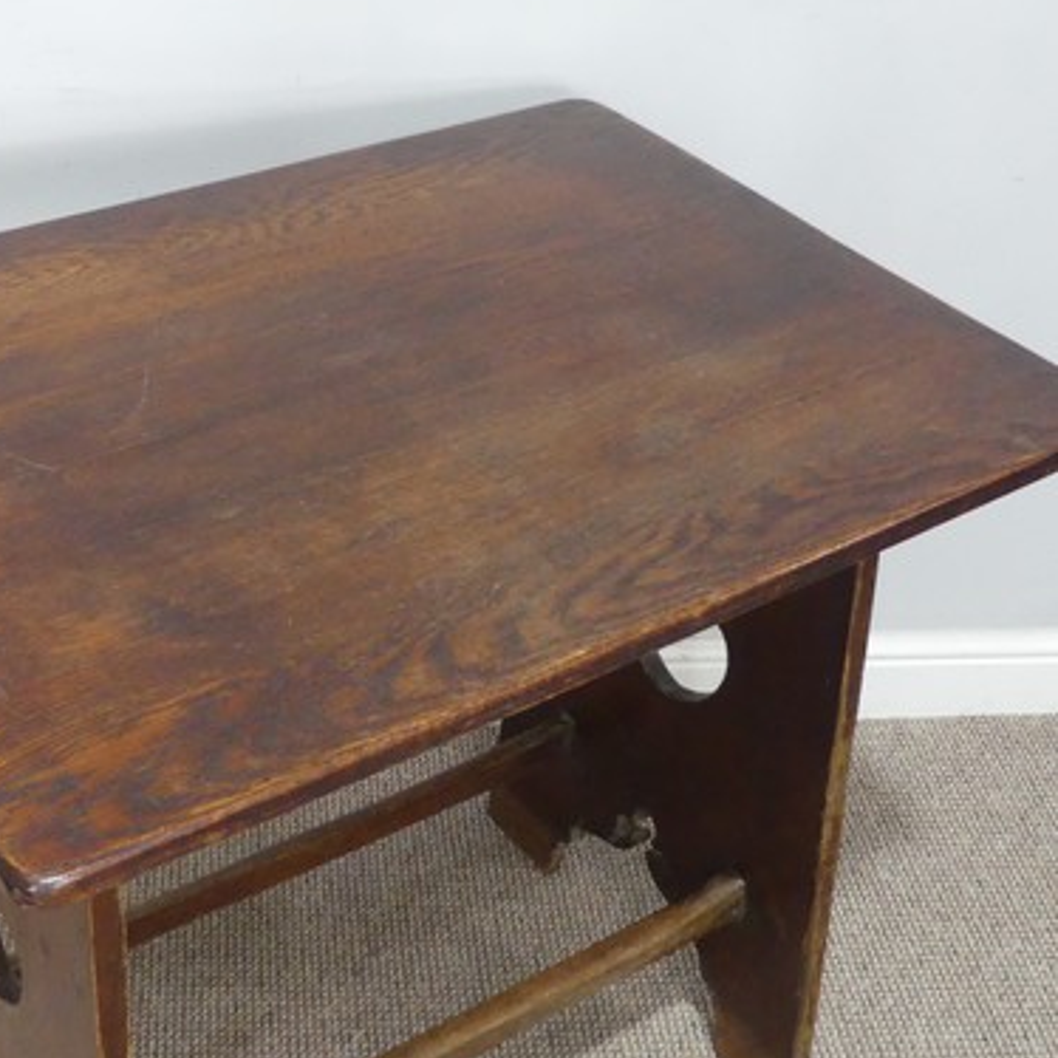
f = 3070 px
The horizontal wooden rail at (x=343, y=833) is how far from the camera in m? A rough figure will do.

2.4 m.

Depth of the wooden leg panel at (x=736, y=804) from the viewer in m? A rough figure will do.

2.3 m.

